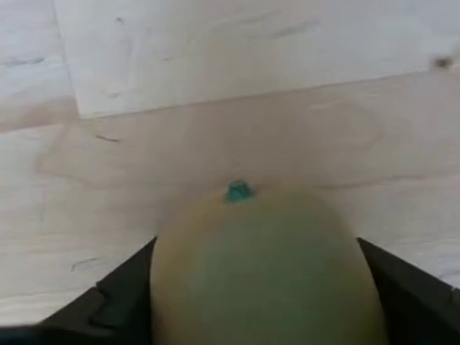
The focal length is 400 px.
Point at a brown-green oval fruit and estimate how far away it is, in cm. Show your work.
Location: (262, 289)
Edges: (151, 289), (376, 289)
Size in pixels = 376 − 151 = 225 px
Actual size ≈ 4.6 cm
Distance = focal length × actual size / size in pixels = 400 × 4.6 / 225 = 8.2 cm
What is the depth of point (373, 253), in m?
0.093
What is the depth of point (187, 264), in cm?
7.9
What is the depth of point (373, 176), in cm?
11.3
